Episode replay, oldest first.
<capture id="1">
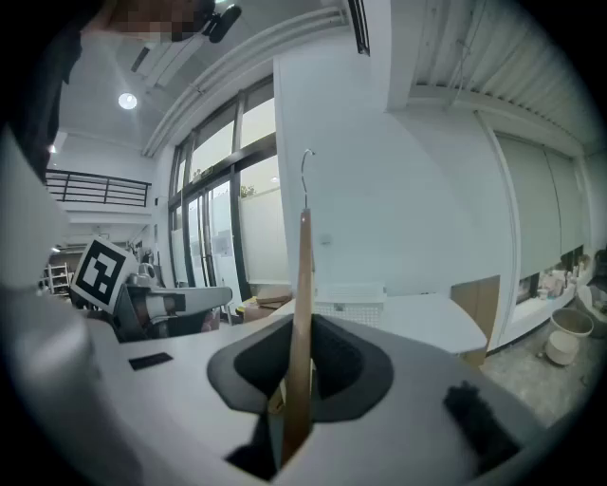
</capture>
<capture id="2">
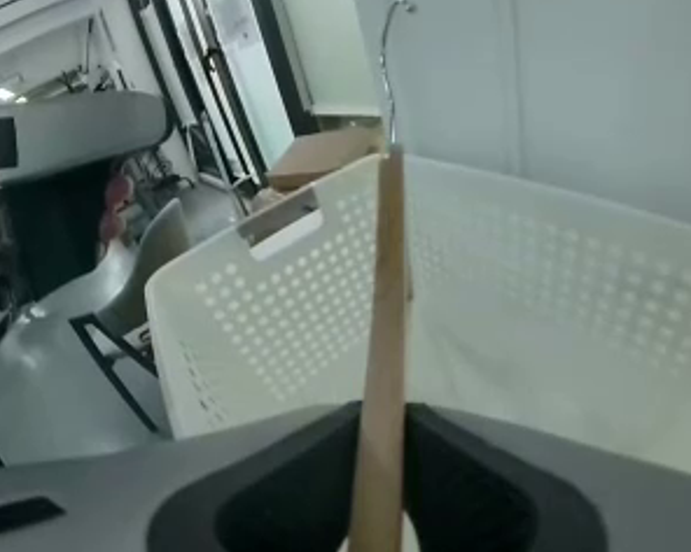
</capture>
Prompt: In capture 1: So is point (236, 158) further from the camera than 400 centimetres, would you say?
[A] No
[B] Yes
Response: [A]

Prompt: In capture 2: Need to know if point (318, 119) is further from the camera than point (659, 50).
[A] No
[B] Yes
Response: [B]

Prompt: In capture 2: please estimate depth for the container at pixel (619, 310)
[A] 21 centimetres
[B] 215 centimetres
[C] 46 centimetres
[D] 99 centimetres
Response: [A]

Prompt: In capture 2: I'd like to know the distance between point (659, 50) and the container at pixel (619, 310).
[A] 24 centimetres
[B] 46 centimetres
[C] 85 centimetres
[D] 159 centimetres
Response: [B]

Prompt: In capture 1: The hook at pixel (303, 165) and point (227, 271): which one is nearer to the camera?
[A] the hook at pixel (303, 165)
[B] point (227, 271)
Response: [A]

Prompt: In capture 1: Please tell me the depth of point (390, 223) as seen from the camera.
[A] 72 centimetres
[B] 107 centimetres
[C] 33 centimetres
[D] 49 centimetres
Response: [B]

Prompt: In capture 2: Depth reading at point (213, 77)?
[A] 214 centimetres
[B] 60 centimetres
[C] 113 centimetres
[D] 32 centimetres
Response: [A]

